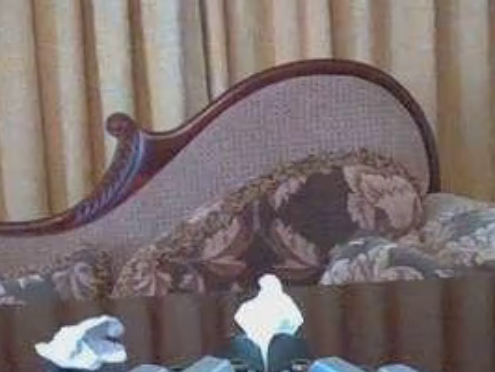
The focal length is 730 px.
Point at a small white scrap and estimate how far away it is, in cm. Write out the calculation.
Position in the image: (88, 345)
Edge pixels: (43, 356), (121, 336)
Apparent size = √((121 − 43)² + (356 − 336)²) = 81 px
True size ≈ 6.0 cm
Distance = focal length × true size ÷ apparent size = 730 × 6.0 ÷ 81 = 54.1 cm
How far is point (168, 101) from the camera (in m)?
2.326
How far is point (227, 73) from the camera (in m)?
2.374
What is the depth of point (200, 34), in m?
2.363
